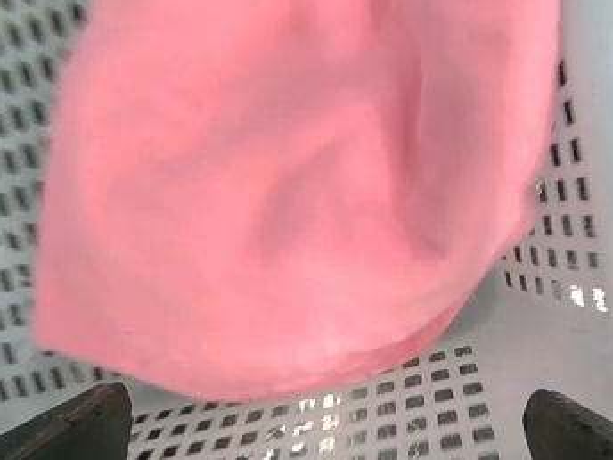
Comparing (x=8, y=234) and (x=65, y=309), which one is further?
(x=8, y=234)

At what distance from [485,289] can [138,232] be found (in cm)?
13.4

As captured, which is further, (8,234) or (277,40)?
(8,234)

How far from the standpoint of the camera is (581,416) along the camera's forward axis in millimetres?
117

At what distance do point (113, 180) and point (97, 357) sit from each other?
71mm

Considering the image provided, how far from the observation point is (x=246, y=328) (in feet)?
0.796

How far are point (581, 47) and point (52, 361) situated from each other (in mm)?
246

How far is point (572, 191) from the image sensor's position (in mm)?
201

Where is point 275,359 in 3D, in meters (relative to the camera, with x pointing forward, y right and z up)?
(0.245, -0.011, -0.046)

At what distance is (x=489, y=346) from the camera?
249mm

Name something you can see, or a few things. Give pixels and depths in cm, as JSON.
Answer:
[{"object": "white perforated basket", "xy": [576, 361], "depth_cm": 20.7}, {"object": "bright pink t-shirt", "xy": [300, 147], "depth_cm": 23.9}]

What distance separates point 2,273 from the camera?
1.016 ft

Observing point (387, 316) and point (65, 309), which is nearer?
point (387, 316)

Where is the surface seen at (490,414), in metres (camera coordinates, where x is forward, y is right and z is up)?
(0.213, 0.058, -0.058)

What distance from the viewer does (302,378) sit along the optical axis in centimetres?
24.9

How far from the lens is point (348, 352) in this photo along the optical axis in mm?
243

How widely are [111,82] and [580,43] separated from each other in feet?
0.503

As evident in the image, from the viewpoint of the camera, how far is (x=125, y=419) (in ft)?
0.469
